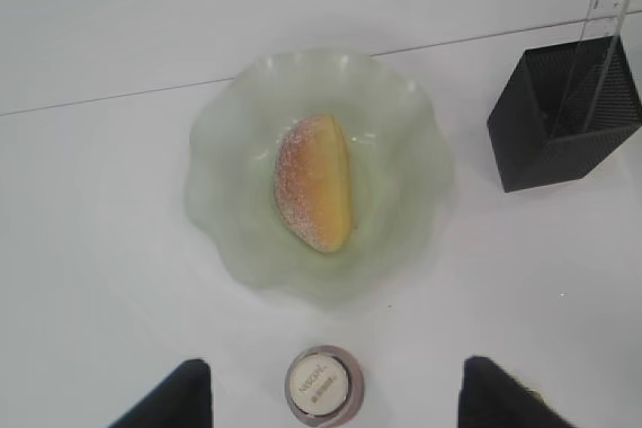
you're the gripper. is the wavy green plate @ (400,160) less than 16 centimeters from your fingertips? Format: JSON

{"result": false}

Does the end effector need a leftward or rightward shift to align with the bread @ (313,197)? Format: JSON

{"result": "left"}

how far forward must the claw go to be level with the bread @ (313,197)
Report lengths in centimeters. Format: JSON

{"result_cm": 32.2}

